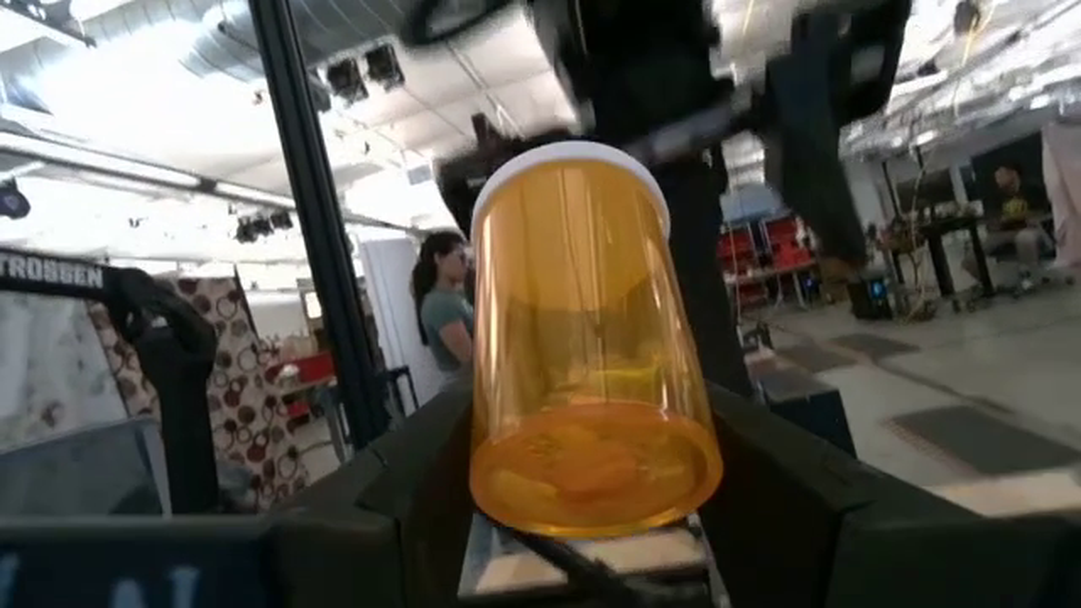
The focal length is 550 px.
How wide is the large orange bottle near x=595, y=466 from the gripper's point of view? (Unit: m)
Probably around 0.039m.
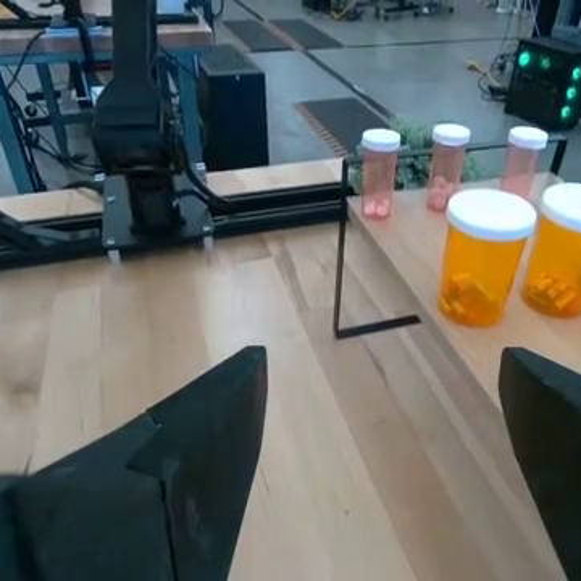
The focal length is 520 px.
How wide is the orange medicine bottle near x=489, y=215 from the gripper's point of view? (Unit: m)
Probably around 0.039m.
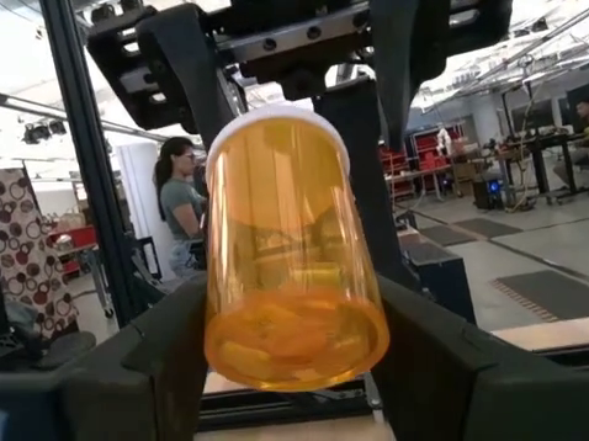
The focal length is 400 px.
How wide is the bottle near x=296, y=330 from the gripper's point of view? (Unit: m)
Probably around 0.039m.
